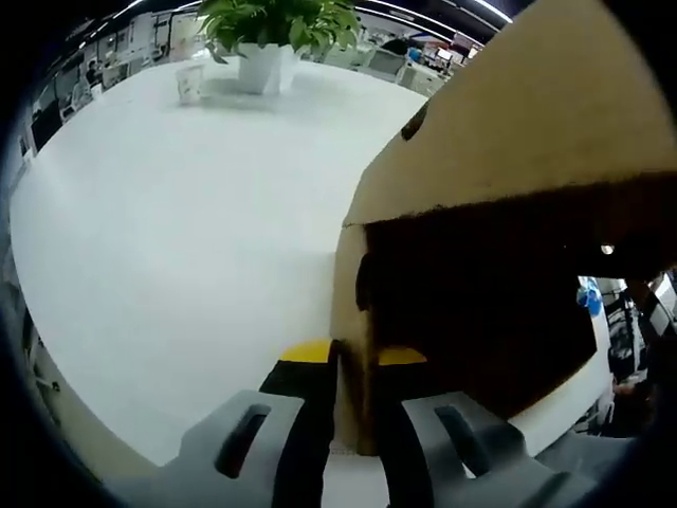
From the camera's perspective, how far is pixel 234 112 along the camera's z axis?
0.323 meters

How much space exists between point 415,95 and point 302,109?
62.8 centimetres

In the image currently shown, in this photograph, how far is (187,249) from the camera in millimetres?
165

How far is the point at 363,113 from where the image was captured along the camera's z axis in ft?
1.417

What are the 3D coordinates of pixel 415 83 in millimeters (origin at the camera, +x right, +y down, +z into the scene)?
(861, -2080, 2222)

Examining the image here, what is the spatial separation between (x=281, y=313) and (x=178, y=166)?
23.7cm

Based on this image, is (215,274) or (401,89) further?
(401,89)

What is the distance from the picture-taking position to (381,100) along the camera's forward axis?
0.547 m

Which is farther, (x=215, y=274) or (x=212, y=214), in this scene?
(x=212, y=214)

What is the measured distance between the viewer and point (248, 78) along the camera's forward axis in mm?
363

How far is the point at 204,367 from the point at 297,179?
0.216 metres

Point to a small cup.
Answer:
[190,82]

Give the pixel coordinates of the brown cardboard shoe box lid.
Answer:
[509, 160]

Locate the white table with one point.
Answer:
(180, 223)

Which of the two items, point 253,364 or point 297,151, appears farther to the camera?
point 297,151

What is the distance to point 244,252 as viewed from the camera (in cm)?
18.0

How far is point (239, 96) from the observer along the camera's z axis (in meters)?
0.373

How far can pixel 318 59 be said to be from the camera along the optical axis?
2.216m

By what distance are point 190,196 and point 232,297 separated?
5.18 inches

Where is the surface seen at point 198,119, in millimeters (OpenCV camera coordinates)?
(-272, -230, 291)
